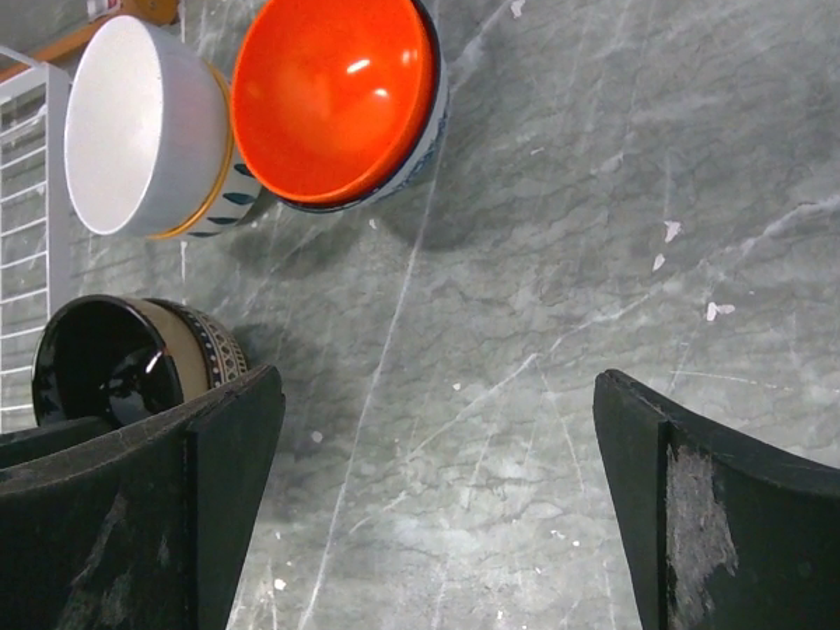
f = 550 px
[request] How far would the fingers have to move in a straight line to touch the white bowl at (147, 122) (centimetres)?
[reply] 23.4 centimetres from the fingertips.
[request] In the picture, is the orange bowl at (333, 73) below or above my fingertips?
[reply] In the picture, the orange bowl at (333, 73) is above the fingertips.
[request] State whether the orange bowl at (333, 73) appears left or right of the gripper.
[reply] I'm going with left.
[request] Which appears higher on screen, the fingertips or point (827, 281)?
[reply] Point (827, 281) is higher in the picture.
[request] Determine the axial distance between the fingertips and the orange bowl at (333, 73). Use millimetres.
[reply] Looks like 193 millimetres.
